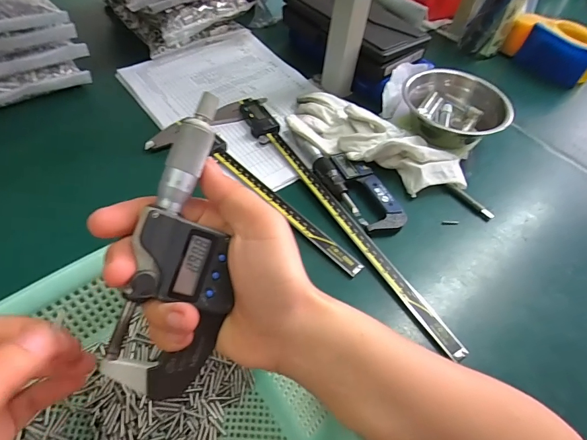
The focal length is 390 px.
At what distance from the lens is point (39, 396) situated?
0.706 ft

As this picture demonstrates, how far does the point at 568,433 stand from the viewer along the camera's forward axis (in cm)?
22.4

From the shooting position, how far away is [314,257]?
37.9 cm

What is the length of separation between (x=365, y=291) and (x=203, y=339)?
0.190 metres

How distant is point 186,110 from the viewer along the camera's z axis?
48.4cm

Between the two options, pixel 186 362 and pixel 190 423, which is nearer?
pixel 186 362

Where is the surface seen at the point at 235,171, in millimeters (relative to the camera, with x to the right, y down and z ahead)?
(-64, -54, 429)

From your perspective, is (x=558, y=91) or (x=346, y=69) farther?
(x=558, y=91)

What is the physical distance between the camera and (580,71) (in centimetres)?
54.7

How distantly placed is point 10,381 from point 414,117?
0.454m

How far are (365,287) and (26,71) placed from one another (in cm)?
46.6

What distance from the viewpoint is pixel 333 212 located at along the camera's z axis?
0.402 meters

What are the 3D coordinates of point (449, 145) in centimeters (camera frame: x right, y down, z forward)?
(18.8, -9.0, 46.7)

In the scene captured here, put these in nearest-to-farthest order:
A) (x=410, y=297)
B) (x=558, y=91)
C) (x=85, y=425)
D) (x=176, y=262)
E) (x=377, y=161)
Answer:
(x=176, y=262)
(x=85, y=425)
(x=410, y=297)
(x=377, y=161)
(x=558, y=91)

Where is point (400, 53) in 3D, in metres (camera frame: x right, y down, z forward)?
(0.131, -0.204, 0.475)

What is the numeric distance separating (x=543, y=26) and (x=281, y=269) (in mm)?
619

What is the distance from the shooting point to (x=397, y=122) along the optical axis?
49.6 cm

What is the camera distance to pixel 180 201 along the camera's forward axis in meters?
0.197

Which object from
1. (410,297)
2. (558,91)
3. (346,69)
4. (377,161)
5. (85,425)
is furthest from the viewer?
(558,91)

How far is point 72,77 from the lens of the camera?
48.5cm

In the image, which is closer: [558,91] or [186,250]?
[186,250]

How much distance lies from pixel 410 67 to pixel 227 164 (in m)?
0.266

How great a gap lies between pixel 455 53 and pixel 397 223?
0.390 metres
